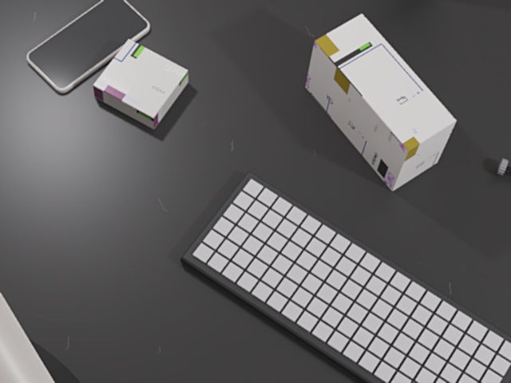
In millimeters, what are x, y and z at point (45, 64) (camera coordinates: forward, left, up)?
(1262, 243, 148)

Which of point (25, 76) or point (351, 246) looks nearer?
point (351, 246)

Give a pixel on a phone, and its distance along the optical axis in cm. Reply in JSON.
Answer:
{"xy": [87, 43], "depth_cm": 127.8}

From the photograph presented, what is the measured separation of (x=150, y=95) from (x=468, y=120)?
37.2cm

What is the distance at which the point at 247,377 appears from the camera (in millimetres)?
1121

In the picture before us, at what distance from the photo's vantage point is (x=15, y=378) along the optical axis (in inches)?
25.43

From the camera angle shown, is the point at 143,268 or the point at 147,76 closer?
the point at 143,268

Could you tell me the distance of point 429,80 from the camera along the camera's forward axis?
1295 millimetres

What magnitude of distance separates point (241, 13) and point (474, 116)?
30.6 centimetres

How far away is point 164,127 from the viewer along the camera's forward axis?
1245mm

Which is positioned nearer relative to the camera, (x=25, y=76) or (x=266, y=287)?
(x=266, y=287)

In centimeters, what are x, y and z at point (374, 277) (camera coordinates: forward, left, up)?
(116.1, -12.7, -9.2)

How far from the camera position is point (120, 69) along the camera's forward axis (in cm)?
124.3

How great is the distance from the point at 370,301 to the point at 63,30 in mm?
483

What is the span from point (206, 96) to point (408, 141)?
0.842 feet

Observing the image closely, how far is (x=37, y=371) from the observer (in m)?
0.660

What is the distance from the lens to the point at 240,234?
1.173 metres

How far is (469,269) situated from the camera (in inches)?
46.88
